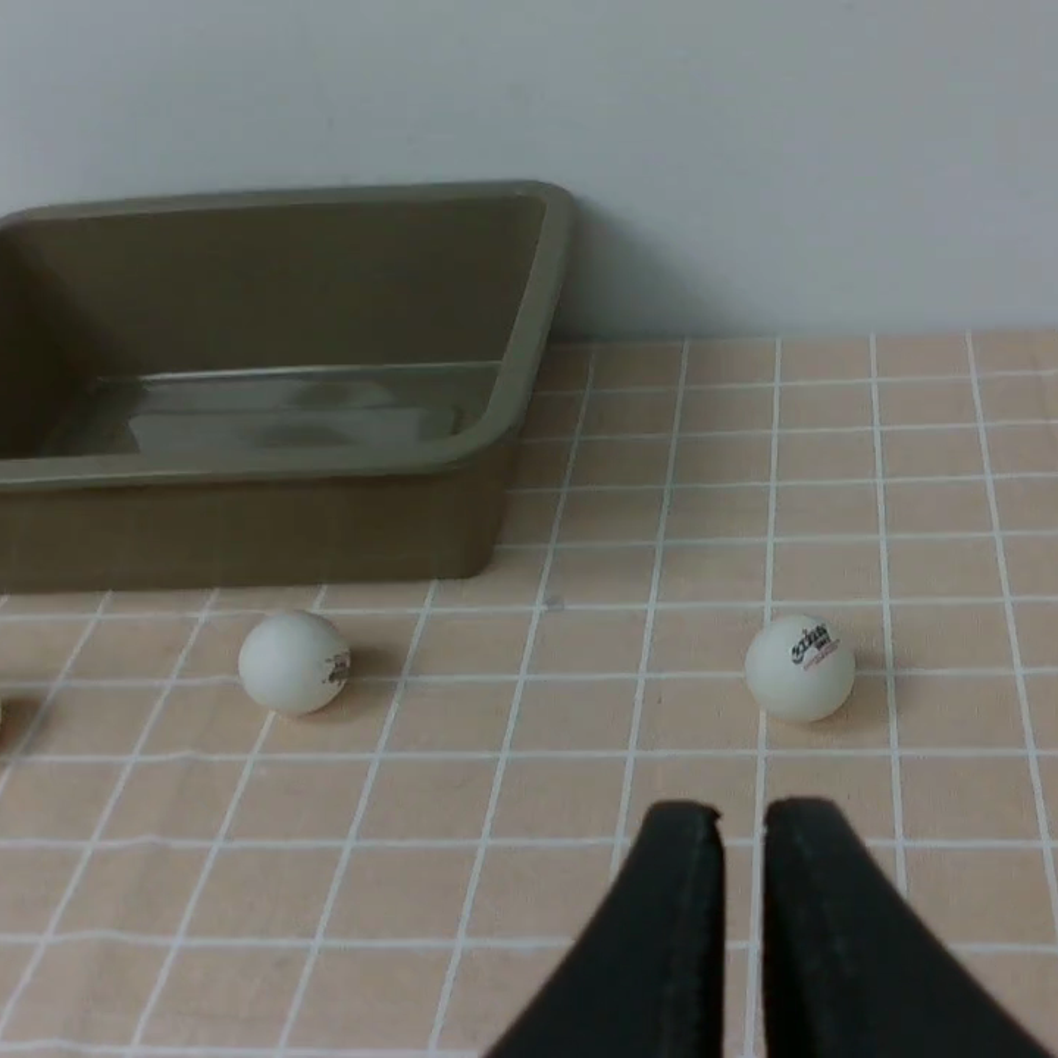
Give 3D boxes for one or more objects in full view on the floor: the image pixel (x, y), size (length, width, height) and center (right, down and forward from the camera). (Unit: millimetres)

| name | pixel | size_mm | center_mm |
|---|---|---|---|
| white ball | [797, 667] | [36, 24, 39] | [98, 56, 470] |
| white ball | [293, 663] | [37, 28, 37] | [-86, 56, 522] |

